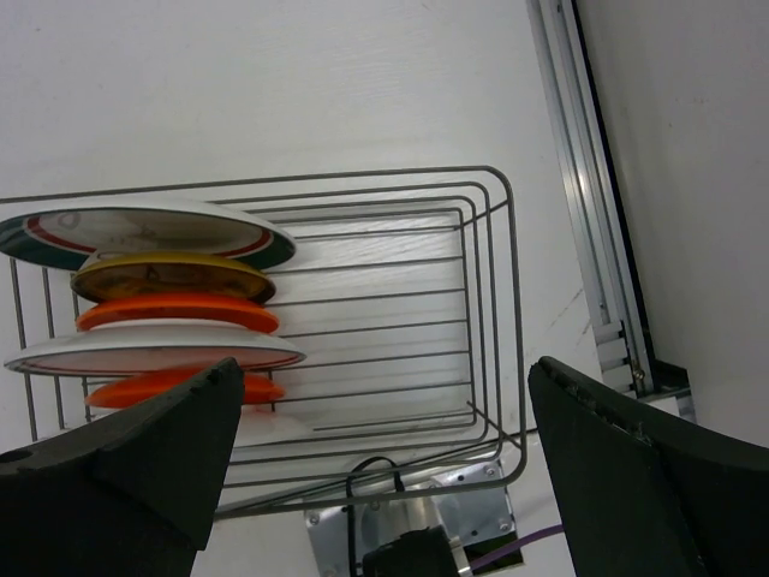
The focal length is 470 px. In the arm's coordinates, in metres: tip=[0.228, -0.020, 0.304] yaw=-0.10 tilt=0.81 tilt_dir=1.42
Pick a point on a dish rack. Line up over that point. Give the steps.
Dish rack: at (399, 295)
Where the gripper would land: (371, 306)
Gap right in the image ~ 0.028 m
Gap up in the image ~ 0.011 m
Image right, in the arm's axes = (cos(yaw), sin(yaw)) = (cos(-0.10), sin(-0.10)) = (0.995, -0.100)
Image up, in the arm's axes = (-sin(yaw), cos(yaw)) = (0.100, 0.995)
Move = gap right * image right + gap up * image up = 0.028 * (0.995, -0.100) + 0.011 * (0.100, 0.995) = (0.029, 0.008) m
Target = tip + move = (0.228, -0.020) + (0.029, 0.008) = (0.257, -0.012) m
Distance to move = sqrt(0.029**2 + 0.008**2) = 0.030 m
Lined up before moving (within 0.02 m)? 0.030 >= 0.02, so no
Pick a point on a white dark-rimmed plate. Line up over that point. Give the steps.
White dark-rimmed plate: at (111, 351)
Where the gripper would land: (371, 306)
Gap right in the image ~ -0.150 m
Gap up in the image ~ -0.012 m
Image right, in the arm's axes = (cos(yaw), sin(yaw)) = (cos(-0.10), sin(-0.10)) = (0.995, -0.100)
Image up, in the arm's axes = (-sin(yaw), cos(yaw)) = (0.100, 0.995)
Move = gap right * image right + gap up * image up = -0.150 * (0.995, -0.100) + (-0.012) * (0.100, 0.995) = (-0.150, 0.003) m
Target = tip + move = (0.228, -0.020) + (-0.150, 0.003) = (0.078, -0.017) m
Distance to move = sqrt((-0.150)**2 + 0.003**2) = 0.150 m
Lined up before moving (within 0.02 m)? 0.150 >= 0.02, so no
